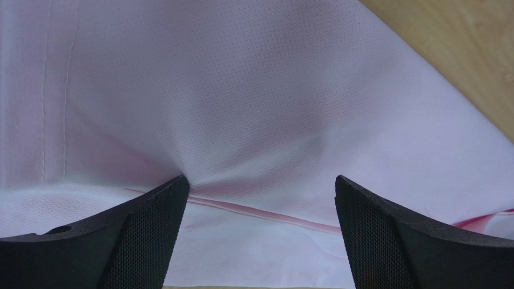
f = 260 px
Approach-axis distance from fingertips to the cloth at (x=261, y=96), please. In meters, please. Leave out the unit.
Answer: 0.023
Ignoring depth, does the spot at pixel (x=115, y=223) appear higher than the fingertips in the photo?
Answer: no
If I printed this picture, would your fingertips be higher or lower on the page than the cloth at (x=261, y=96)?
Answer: lower
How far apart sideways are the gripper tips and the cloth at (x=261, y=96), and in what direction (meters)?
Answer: right 0.001
